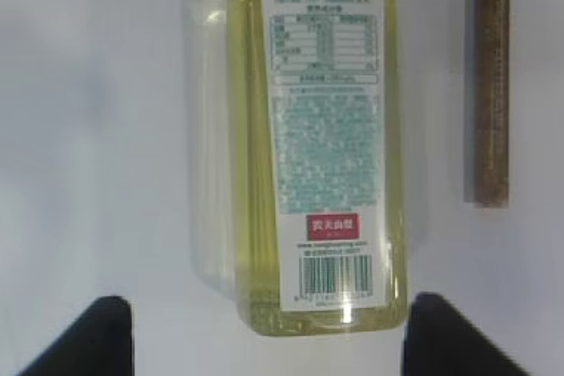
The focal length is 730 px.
Determine whether the bottle is positioned to the right of the gripper in the frame. Reply YES or NO.
Answer:
YES
How far away from the viewer does the bottle sit? No need to be exact.
Answer:
25 cm
